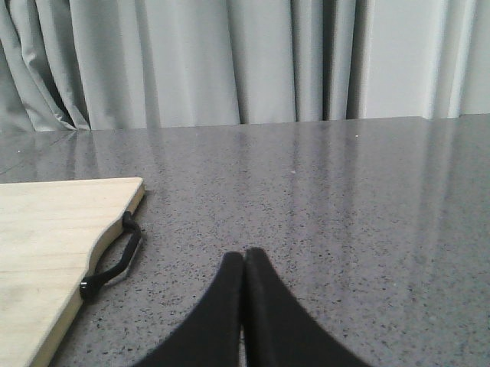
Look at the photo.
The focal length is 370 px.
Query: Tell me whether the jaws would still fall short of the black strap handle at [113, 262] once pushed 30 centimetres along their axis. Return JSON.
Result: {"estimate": false}
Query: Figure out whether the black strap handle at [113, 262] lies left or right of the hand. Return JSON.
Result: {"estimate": "left"}
